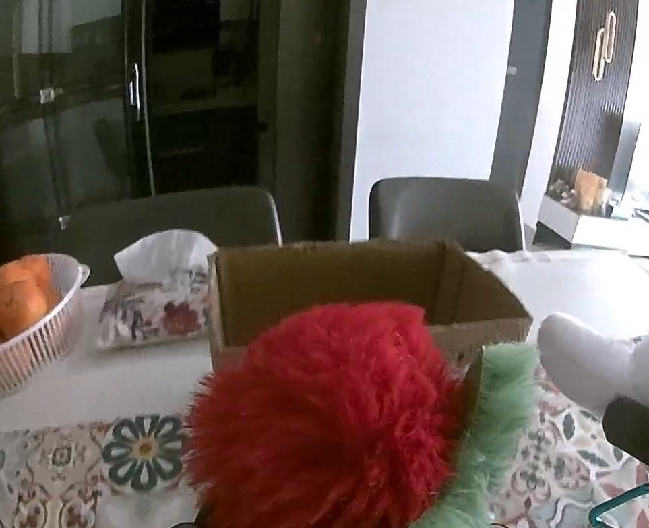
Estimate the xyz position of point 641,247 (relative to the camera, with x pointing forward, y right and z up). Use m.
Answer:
(2.509, 2.395, 0.272)

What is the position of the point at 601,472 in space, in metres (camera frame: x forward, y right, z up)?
(0.309, 0.282, -0.194)

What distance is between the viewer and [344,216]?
154.8 centimetres

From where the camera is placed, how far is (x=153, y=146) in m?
1.388

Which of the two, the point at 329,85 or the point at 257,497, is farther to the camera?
the point at 329,85

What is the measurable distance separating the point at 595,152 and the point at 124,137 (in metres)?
2.952

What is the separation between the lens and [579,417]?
1.247 feet

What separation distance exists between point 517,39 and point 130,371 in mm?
3391

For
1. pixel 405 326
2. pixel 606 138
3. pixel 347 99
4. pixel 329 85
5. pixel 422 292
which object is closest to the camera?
pixel 405 326

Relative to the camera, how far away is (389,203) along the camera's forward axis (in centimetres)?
74.4

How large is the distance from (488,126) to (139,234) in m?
1.390

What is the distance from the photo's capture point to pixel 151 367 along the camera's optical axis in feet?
1.419

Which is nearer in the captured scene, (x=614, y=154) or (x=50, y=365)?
(x=50, y=365)

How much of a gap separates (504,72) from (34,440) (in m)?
1.755

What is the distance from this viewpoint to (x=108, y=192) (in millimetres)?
1382

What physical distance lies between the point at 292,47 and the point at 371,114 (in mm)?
416

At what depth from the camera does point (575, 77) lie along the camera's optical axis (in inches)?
88.22

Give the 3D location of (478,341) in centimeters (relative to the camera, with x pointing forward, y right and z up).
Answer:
(26.7, 10.6, -5.0)

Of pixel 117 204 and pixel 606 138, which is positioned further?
pixel 606 138

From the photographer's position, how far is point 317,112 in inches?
61.32

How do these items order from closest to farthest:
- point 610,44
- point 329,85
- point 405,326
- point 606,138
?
point 405,326
point 329,85
point 610,44
point 606,138

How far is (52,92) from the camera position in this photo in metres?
1.155

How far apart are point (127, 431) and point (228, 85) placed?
1.405m
